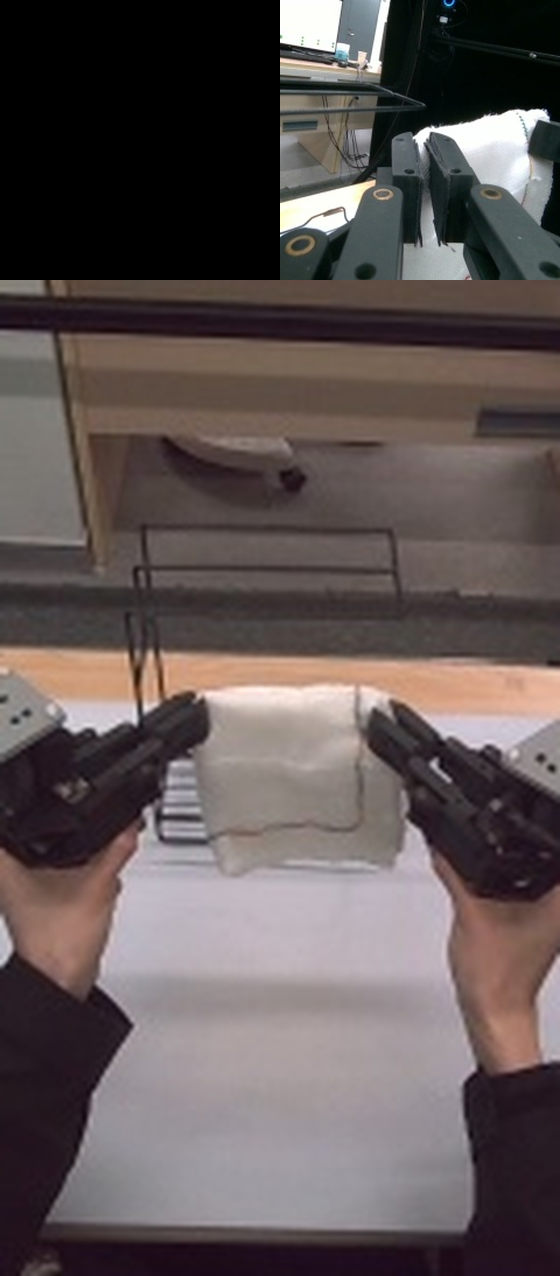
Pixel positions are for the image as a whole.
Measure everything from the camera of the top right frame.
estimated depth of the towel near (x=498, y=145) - 16.6 centimeters
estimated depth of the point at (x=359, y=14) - 457.5 centimeters
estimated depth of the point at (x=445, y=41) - 137.3 centimeters
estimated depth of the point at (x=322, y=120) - 154.8 centimeters
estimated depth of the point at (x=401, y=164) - 8.7 centimeters
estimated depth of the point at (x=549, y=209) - 115.4 centimeters
